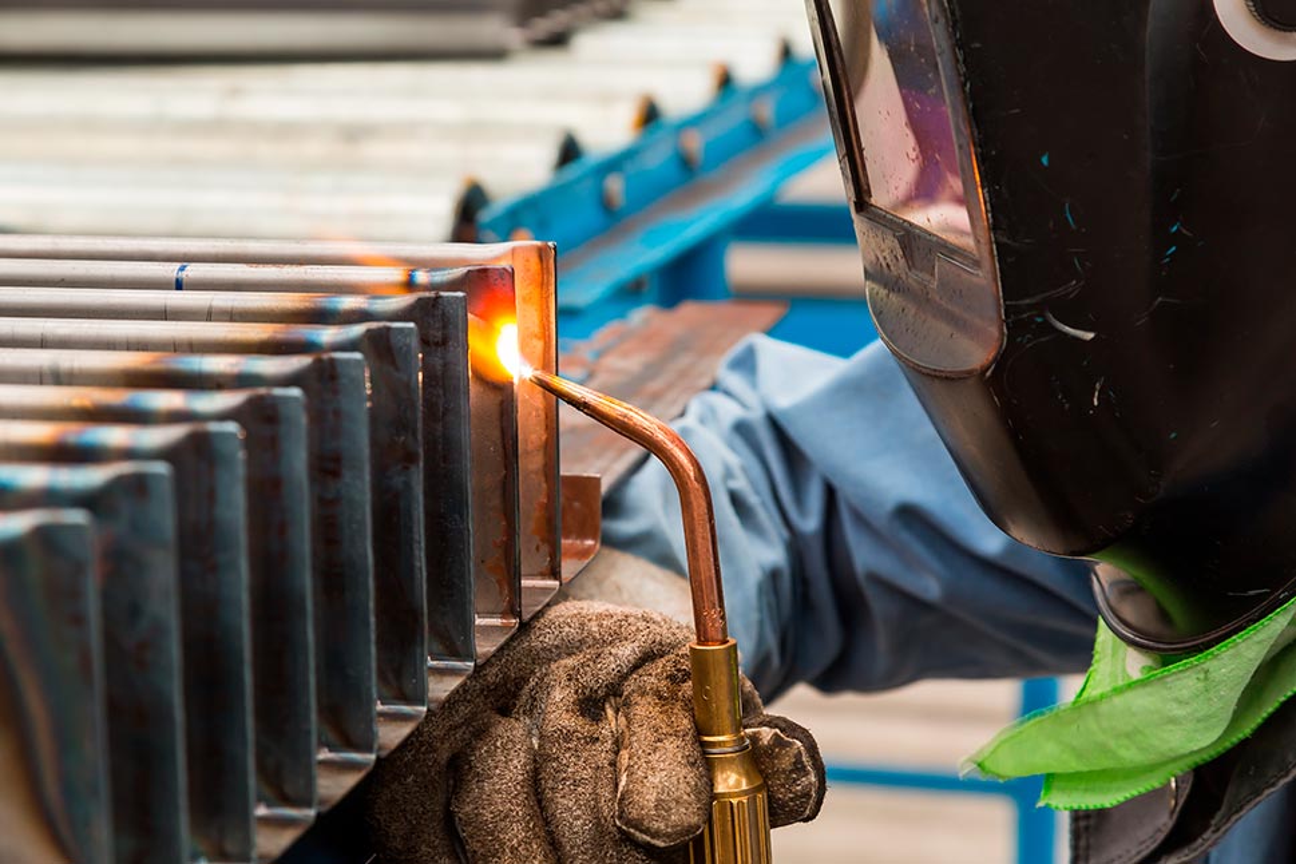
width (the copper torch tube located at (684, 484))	0.9 cm.
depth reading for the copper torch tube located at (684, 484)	78.1 cm.
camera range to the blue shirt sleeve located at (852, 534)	108.3 cm.
